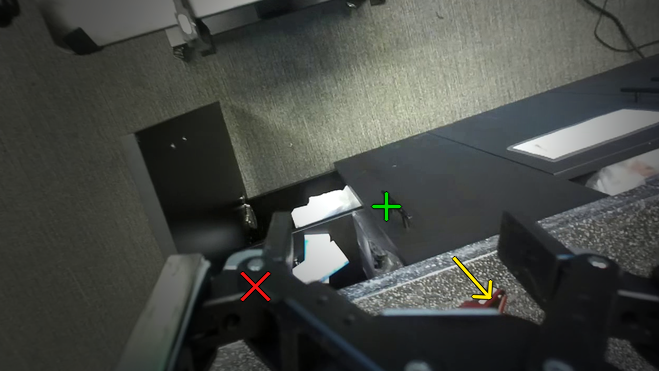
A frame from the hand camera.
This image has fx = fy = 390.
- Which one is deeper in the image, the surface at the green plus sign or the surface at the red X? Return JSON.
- {"answer": "surface at the green plus sign"}
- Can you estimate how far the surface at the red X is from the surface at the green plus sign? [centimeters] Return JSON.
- {"answer_cm": 68.4}
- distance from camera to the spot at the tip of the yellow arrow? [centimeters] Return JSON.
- {"answer_cm": 50.6}
